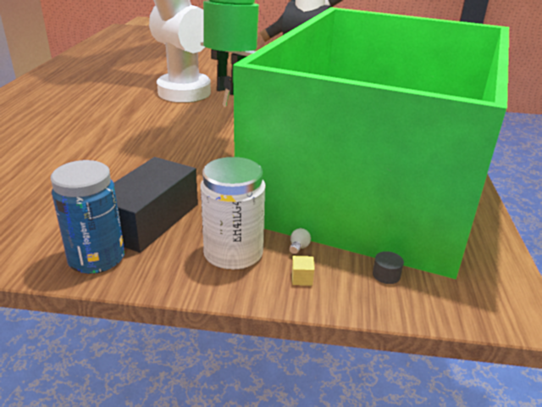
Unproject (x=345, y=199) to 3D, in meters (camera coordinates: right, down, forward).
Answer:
(0.092, -0.005, 0.616)

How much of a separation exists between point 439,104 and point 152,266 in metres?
0.378

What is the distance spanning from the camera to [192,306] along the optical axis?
55.6 cm

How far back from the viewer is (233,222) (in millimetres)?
568

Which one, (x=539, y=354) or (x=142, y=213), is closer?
(x=539, y=354)

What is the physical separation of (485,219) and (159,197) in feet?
1.524

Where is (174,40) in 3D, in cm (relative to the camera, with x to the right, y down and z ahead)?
(-19.5, -33.1, 101.4)

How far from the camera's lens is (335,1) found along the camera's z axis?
4.202ft

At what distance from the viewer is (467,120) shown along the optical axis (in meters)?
0.514

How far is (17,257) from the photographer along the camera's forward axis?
0.618 metres

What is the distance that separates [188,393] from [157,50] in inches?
41.00

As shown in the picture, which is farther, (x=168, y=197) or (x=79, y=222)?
(x=168, y=197)

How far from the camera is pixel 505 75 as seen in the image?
1.928 feet

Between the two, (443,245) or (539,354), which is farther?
(443,245)

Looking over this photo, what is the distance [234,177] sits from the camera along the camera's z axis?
1.833ft

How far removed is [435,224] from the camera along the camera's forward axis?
58.5 centimetres

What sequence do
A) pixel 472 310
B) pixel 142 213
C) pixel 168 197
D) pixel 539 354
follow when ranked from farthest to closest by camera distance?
pixel 168 197, pixel 142 213, pixel 472 310, pixel 539 354

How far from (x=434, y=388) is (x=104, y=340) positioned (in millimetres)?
1116

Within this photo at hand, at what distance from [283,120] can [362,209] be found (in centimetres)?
14.6

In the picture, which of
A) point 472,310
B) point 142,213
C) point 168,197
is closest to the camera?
point 472,310

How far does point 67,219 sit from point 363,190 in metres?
0.341

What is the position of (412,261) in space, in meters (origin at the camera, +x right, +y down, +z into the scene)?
(0.175, 0.072, 0.622)

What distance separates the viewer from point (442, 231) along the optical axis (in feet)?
1.921
